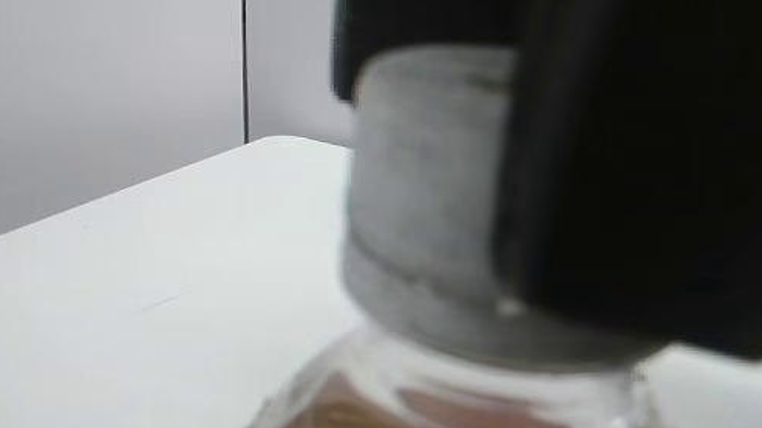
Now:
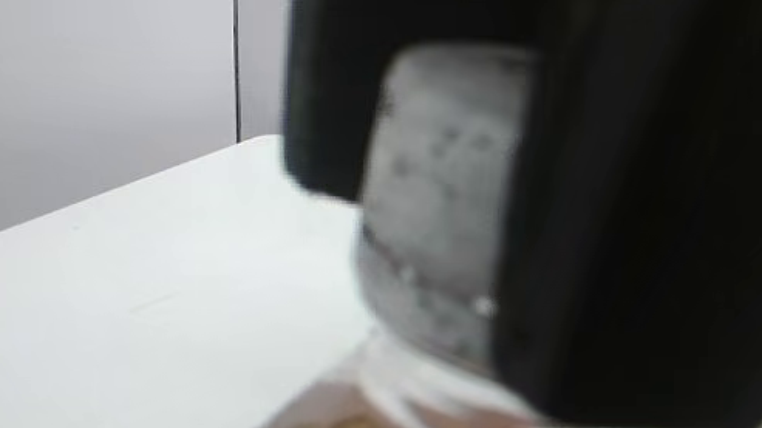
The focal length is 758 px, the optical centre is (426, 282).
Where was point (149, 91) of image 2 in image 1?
[157, 93]
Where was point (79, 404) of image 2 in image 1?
[89, 397]
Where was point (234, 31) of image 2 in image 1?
[240, 33]
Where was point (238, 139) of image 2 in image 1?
[246, 140]
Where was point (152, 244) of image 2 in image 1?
[160, 243]
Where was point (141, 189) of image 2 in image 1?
[149, 189]
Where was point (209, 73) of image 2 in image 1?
[216, 74]
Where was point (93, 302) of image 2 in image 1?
[103, 299]
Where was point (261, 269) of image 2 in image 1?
[267, 267]
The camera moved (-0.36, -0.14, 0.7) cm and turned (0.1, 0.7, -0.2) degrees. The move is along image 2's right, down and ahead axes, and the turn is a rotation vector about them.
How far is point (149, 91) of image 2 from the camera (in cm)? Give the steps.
In image 1: (157, 93)
Lens distortion: small
With the camera's turn undone = (157, 93) rotated by (-0.1, -0.7, 0.2) degrees = (147, 93)
Shift in x = 147 - 149 = -2 px, too small to triangulate
Depth: about 58.2 cm
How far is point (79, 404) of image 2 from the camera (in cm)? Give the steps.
In image 1: (89, 397)
Lens distortion: small
With the camera's turn undone = (89, 397) rotated by (-0.1, -0.7, 0.2) degrees = (77, 398)
Shift in y = 398 - 404 = -6 px, too small to triangulate
Depth: about 29.7 cm
